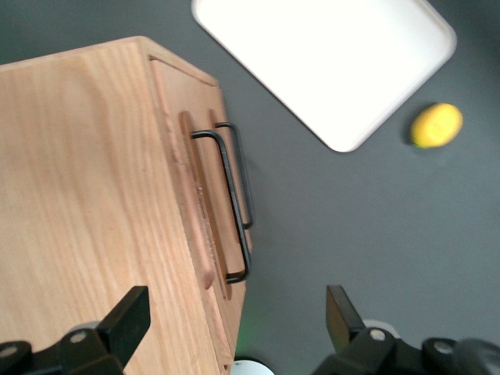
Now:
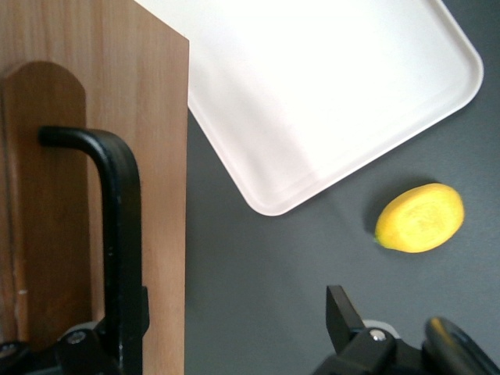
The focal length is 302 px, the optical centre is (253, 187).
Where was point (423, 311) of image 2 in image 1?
[447, 182]
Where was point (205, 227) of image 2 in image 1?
[301, 174]
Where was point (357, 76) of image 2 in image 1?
[384, 51]
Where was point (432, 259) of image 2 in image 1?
[447, 150]
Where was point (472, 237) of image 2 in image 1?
[466, 130]
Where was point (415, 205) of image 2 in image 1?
[437, 119]
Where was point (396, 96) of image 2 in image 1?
[409, 58]
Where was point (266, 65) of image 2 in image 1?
[324, 56]
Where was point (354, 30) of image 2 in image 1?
[376, 23]
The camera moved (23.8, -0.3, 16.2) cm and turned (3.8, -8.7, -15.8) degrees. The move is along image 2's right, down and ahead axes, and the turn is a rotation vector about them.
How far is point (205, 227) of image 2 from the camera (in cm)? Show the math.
Match in image 1: (301, 174)
Lens distortion: small
Without the rotation = (301, 174) rotated by (-3.8, 8.7, 15.8) degrees = (348, 214)
Disparity in x = 348 - 205 = 143 px
Pixels from centre = 348 - 253 = 95 px
Depth = (focal length · move right - pixels from centre · move ahead) / disparity = (302 · 23.8 - 95 · 16.2) / 143 = (7187.6 - 1539) / 143 = 5648.6 / 143 = 39.5 cm
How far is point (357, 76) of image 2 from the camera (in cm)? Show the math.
Match in image 1: (384, 51)
Lens distortion: small
Without the rotation = (384, 51) rotated by (-3.8, 8.7, 15.8) degrees = (471, 113)
Disparity in x = 471 - 357 = 114 px
Pixels from centre = 471 - 253 = 218 px
Depth = (focal length · move right - pixels from centre · move ahead) / disparity = (302 · 23.8 - 218 · 16.2) / 114 = (7187.6 - 3531.6) / 114 = 3656 / 114 = 32.1 cm
